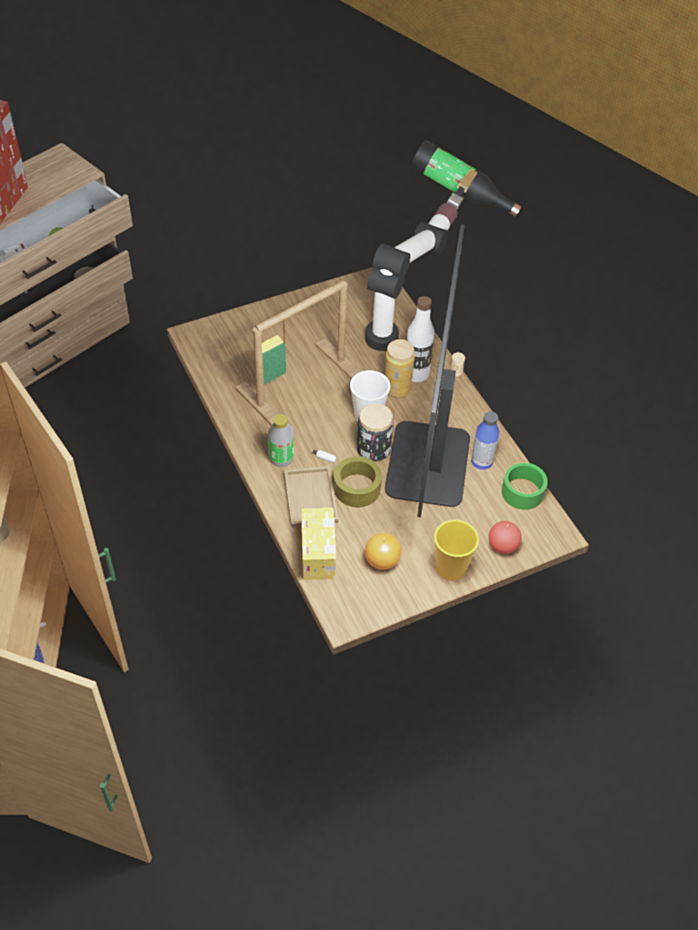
Is the spot at pixel (441, 505) out past 5.4 metres from the camera?
A) No B) Yes
A
depth of the spot at pixel (233, 858)
A) 2.80 metres B) 7.88 metres C) 13.20 metres D) 4.70 metres
A
What is the true 3D distance from the sponge @ (274, 359) to the jar @ (399, 367)?
A) 0.28 metres B) 0.16 metres C) 0.09 metres
A
Measure how far the spot at pixel (233, 858) and the cup @ (368, 390) are from each other.
A) 1.24 metres B) 2.02 metres C) 0.76 metres
A
Find the distance between the jar @ (399, 367) and the camera.
A) 10.64 metres B) 2.50 metres C) 5.16 metres
B
I want to know how far the spot at pixel (393, 324) is from the camera.
A) 1.55 metres B) 2.68 metres C) 4.64 metres
B
Estimate depth: the bottle @ (422, 340).
A) 2.51 metres B) 1.37 metres
A
How far into the scene is the cup @ (368, 390), counting from the camera?
A) 7.33 metres B) 3.61 metres C) 2.53 metres D) 5.14 metres
C
